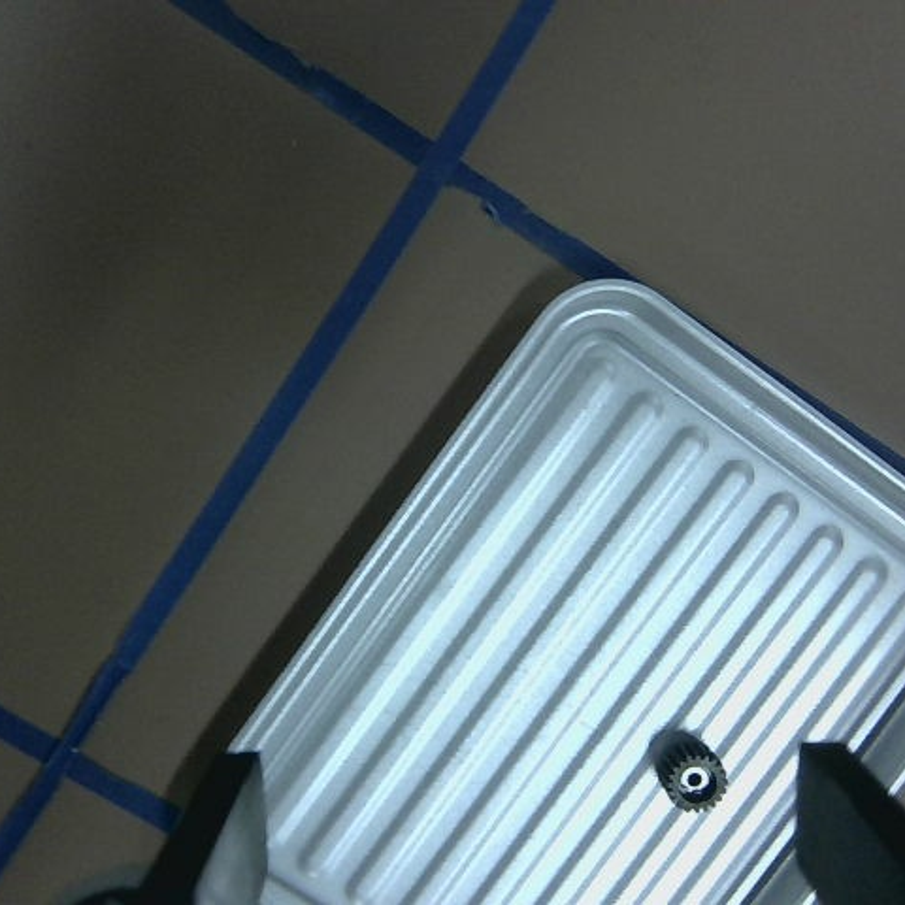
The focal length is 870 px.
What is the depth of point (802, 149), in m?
0.292
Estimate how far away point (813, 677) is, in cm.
30.5
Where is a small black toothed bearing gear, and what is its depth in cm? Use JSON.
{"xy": [692, 777], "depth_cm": 30.1}
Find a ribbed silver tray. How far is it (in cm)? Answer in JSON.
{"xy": [641, 547], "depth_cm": 29.8}
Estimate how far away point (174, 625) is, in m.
0.296
